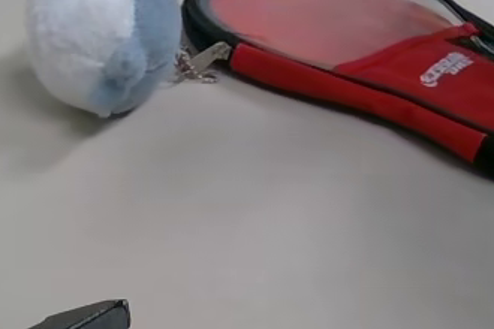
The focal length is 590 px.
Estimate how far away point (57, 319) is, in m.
0.09
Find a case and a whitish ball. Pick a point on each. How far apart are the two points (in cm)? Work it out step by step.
Case: pixel (416, 63), depth ~ 30.8 cm
Whitish ball: pixel (102, 21), depth ~ 22.8 cm
Difference across the image ~ 14.3 cm
Depth difference = 30.8 - 22.8 = 8.0 cm
Straight-line distance = sqrt(difference across the image**2 + depth difference**2) = sqrt(14.3**2 + 8.0**2) = 16.4 cm
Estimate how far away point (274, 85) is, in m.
0.30
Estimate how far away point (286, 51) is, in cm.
30.8
